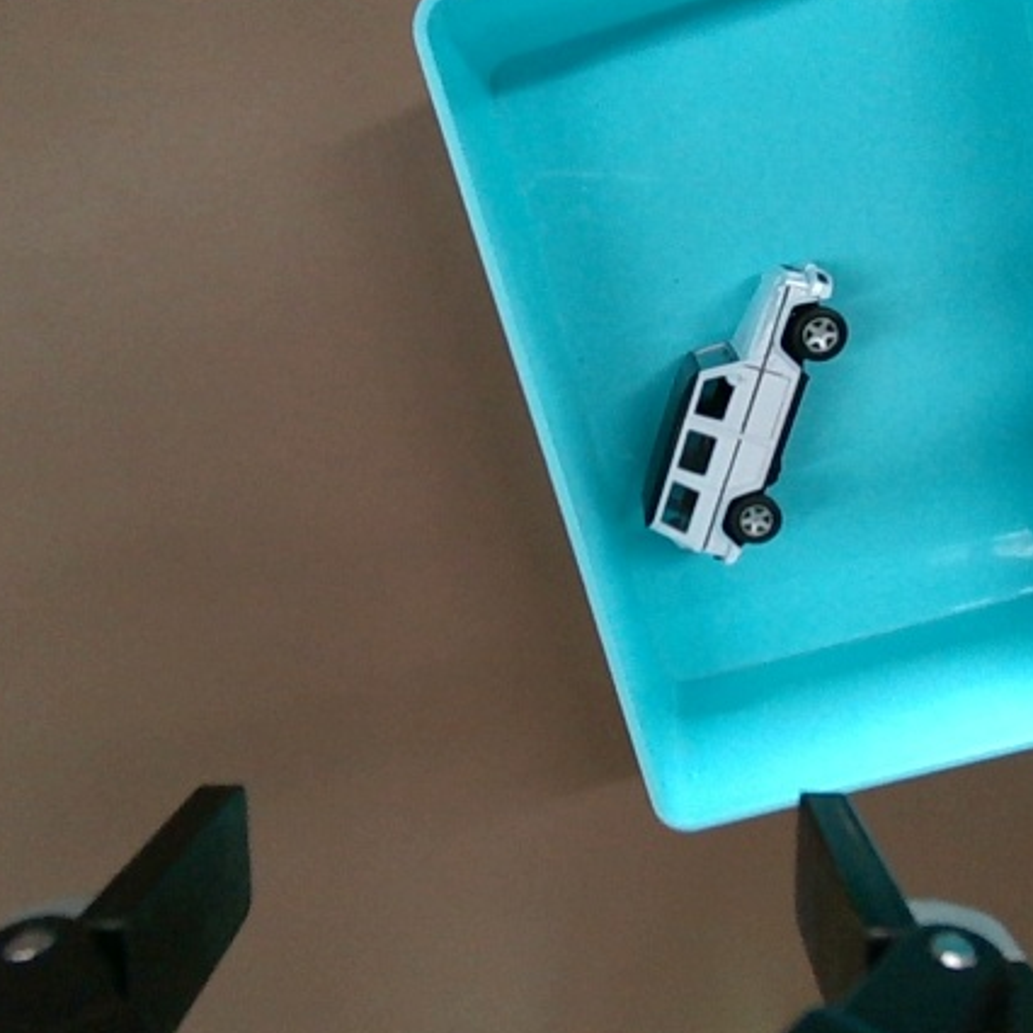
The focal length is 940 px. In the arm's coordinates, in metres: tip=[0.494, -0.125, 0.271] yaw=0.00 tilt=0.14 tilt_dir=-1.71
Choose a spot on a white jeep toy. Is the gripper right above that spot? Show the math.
White jeep toy: pixel (745, 427)
Going straight down, the gripper lands at: (566, 512)
Gap right in the image ≈ 0.071 m
Gap up in the image ≈ 0.019 m
Image right, in the arm's axes = (cos(yaw), sin(yaw)) = (cos(0.00), sin(0.00)) = (1.000, 0.000)
Image up, in the arm's axes = (-sin(yaw), cos(yaw)) = (0.000, 1.000)
Move = gap right × image right + gap up × image up = 0.071 × (1.000, 0.000) + 0.019 × (0.000, 1.000) = (0.071, 0.019) m
Goal = tip + move = (0.494, -0.125) + (0.071, 0.019) = (0.565, -0.106) m
Distance to move = √(0.071² + 0.019²) = 0.073 m
Lined up (within 0.02 m)? 0.073 ≥ 0.02, so no
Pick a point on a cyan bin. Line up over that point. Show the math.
Cyan bin: pixel (951, 723)
Going straight down, the gripper lands at: (566, 512)
Gap right in the image ≈ 0.159 m
Gap up in the image ≈ -0.105 m
Image right, in the arm's axes = (cos(yaw), sin(yaw)) = (cos(0.00), sin(0.00)) = (1.000, 0.000)
Image up, in the arm's axes = (-sin(yaw), cos(yaw)) = (0.000, 1.000)
Move = gap right × image right + gap up × image up = 0.159 × (1.000, 0.000) + (-0.105) × (0.000, 1.000) = (0.159, -0.105) m
Goal = tip + move = (0.494, -0.125) + (0.159, -0.105) = (0.653, -0.230) m
Distance to move = √(0.159² + (-0.105)²) = 0.191 m
Already lined up (within 0.02 m)? 0.191 ≥ 0.02, so no
